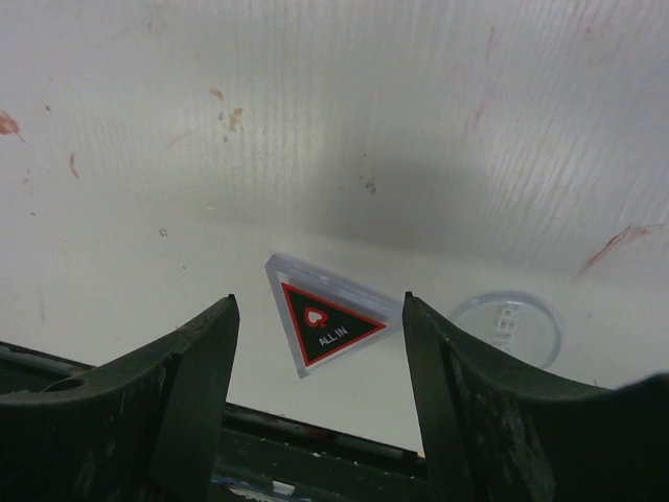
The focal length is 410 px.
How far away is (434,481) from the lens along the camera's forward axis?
10.8cm

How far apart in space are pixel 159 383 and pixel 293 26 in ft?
0.411

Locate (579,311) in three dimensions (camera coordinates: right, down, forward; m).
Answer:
(0.105, 0.025, 0.176)

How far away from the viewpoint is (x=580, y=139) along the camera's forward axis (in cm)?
14.3

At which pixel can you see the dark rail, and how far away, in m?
(314, 439), 0.268 m

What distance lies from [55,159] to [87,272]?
0.065 meters

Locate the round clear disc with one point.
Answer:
(507,326)

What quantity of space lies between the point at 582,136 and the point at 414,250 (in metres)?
0.075

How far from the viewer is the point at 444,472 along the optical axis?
3.81 inches

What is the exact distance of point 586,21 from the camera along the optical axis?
12.6 cm

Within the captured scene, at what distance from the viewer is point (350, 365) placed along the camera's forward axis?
0.221m

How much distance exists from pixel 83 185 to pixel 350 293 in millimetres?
141

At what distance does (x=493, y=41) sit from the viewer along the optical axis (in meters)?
0.134

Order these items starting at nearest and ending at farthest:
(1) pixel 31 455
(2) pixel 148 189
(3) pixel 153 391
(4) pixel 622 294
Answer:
1. (1) pixel 31 455
2. (3) pixel 153 391
3. (4) pixel 622 294
4. (2) pixel 148 189

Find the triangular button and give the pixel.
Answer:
(328, 326)

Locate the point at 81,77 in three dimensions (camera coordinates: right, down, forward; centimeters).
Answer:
(-10.8, -7.4, 17.2)

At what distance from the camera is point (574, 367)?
0.191m

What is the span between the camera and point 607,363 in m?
0.186

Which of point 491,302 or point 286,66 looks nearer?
point 286,66

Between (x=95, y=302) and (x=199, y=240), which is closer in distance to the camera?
(x=199, y=240)
